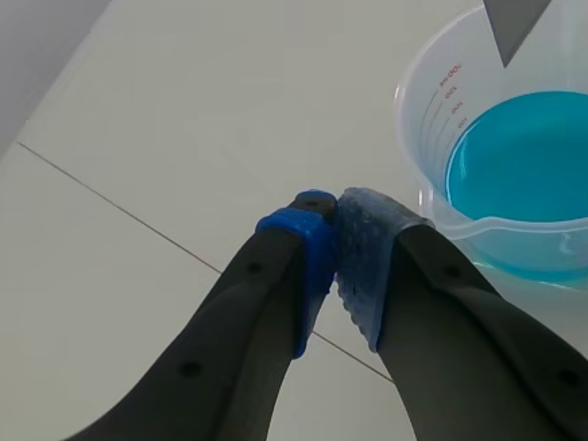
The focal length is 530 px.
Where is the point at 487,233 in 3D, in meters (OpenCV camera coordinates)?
(0.063, 0.004, 0.174)

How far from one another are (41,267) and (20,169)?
100mm

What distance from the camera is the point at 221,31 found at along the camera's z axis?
15.07 inches

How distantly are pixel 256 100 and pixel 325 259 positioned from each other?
0.246m

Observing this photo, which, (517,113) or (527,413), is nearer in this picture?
(527,413)

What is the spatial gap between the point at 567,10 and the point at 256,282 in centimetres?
17.6

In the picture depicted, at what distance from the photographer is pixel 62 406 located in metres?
0.321

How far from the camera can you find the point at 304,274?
0.348ft

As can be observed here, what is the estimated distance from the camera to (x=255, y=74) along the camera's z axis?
35.2 centimetres

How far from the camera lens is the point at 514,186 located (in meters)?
0.233

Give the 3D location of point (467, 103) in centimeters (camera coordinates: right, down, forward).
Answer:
(7.6, -5.1, 23.0)

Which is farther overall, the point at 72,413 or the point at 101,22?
the point at 101,22

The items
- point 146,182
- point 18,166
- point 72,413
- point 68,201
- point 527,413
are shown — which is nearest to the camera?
point 527,413

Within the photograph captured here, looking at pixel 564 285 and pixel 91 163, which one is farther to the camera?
pixel 91 163

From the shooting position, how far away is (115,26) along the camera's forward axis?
0.442 metres

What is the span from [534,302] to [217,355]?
196mm

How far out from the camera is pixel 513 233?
16.4cm

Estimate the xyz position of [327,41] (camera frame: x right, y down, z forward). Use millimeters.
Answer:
(21, -116, 336)

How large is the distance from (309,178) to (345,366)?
0.347 ft

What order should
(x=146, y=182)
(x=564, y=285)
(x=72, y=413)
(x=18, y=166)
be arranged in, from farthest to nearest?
(x=18, y=166) > (x=146, y=182) > (x=72, y=413) > (x=564, y=285)

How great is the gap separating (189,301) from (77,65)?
25.6 cm

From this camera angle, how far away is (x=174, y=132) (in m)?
0.364

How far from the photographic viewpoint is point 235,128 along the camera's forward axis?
34.2cm
